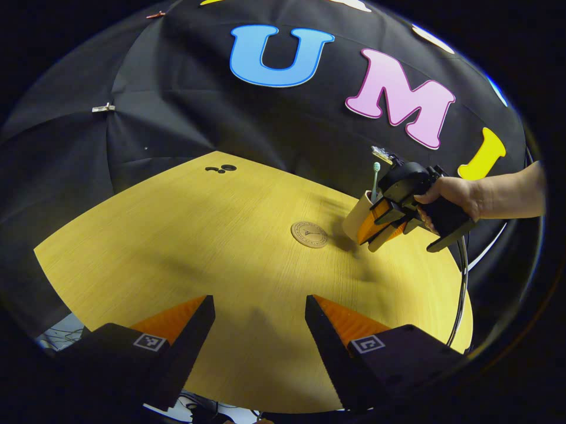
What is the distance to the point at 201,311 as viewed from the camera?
11.3cm

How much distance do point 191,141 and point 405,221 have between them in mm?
760

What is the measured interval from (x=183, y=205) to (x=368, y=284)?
0.44 metres

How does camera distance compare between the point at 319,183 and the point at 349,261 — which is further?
the point at 319,183

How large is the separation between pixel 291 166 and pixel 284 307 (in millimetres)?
576

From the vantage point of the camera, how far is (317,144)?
605 mm

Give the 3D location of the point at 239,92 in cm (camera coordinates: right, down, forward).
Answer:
(-13.3, -46.1, 50.4)

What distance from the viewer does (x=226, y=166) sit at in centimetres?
62.1

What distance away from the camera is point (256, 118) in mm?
577

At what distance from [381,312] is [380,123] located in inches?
22.90

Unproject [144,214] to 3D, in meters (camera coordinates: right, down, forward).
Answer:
(-0.276, 0.004, 0.306)

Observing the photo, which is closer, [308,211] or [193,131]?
[308,211]

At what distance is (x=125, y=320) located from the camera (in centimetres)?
13.3

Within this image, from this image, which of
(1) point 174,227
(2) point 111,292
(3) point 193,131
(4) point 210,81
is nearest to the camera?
(2) point 111,292

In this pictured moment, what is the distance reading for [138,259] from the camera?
22.0 cm

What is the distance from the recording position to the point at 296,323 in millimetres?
224

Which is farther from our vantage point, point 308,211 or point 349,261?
point 308,211

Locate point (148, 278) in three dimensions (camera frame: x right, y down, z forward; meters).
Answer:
(-0.188, 0.109, 0.203)

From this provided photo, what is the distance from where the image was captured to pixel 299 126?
0.57m

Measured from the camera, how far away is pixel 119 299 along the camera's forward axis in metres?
0.15

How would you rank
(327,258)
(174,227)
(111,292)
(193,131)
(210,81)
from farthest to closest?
(193,131)
(210,81)
(327,258)
(174,227)
(111,292)

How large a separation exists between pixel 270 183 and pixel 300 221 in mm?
216

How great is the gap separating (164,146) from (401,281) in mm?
920
